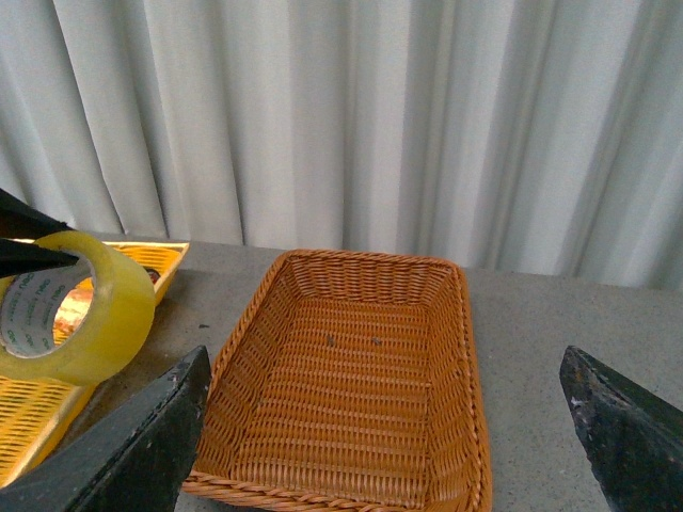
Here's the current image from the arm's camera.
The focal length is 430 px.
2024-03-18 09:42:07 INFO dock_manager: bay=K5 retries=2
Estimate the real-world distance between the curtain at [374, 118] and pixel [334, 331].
30.4 cm
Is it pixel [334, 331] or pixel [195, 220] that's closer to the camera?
pixel [334, 331]
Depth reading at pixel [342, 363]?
47.1 cm
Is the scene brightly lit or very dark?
Brightly lit
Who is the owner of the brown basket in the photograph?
The photograph does not show who owns the brown basket.
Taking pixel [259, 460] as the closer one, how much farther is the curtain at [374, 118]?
23.6 cm
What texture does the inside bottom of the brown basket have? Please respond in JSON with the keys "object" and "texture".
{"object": "brown basket", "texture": "woven"}
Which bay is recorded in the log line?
K5
